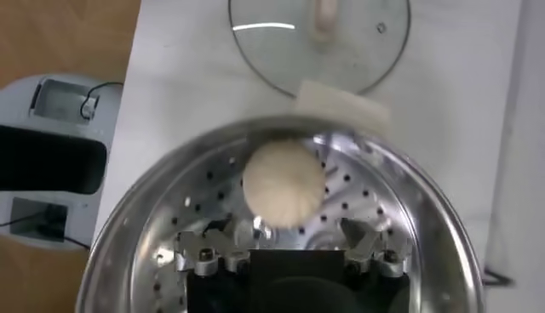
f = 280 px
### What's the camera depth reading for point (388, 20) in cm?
42.9

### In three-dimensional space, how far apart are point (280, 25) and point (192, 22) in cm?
13.4

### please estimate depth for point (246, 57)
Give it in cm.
41.9

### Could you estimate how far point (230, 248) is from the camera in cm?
15.5

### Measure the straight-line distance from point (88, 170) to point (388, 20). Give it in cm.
89.6

